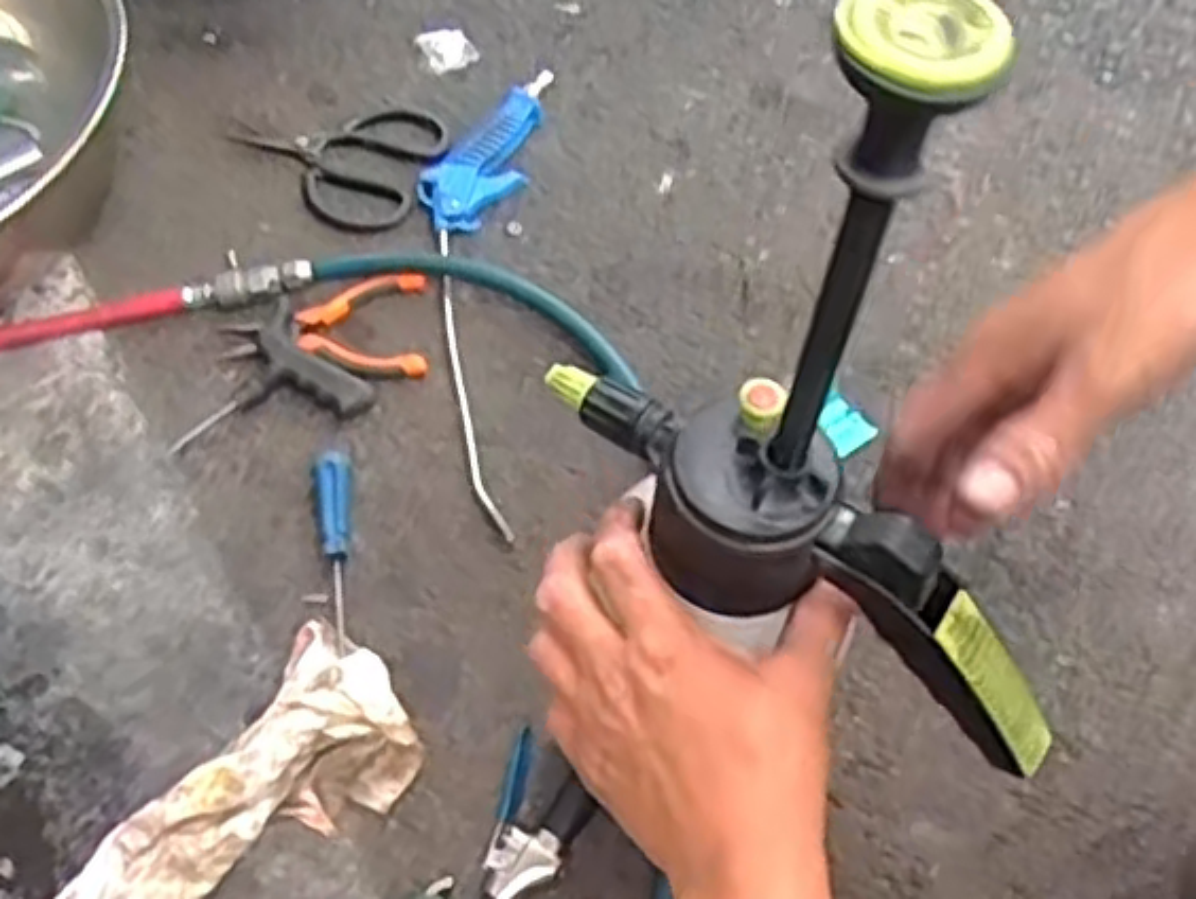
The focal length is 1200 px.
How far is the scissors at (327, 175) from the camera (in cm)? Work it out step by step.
Edges: (228, 138), (439, 118)
Physical size across the view: about 16.6 cm
Size in pixels = sqrt((439 - 228)^2 + (138 - 118)^2) = 212 px
Depth = focal length * physical size / size in pixels = 1200 * 16.6 / 212 = 94.0 cm
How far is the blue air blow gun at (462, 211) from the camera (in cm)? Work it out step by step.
Edges: (548, 68), (506, 545)
Physical size across the view: about 33.6 cm
Size in pixels = sqrt((548 - 506)^2 + (545 - 68)^2) = 479 px
Depth = focal length * physical size / size in pixels = 1200 * 33.6 / 479 = 84.2 cm
